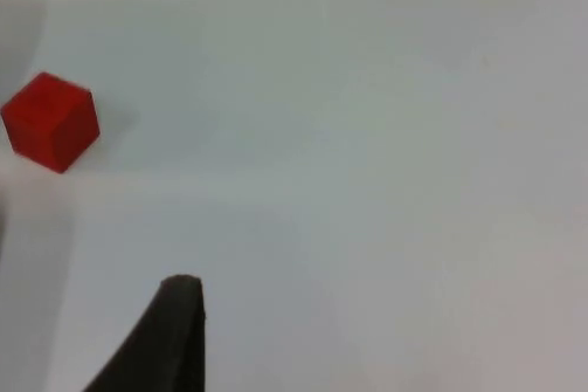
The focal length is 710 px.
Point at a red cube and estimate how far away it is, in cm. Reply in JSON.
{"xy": [50, 122], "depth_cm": 52.9}
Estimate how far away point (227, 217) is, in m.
0.523
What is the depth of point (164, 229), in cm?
51.7
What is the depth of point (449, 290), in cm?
47.7
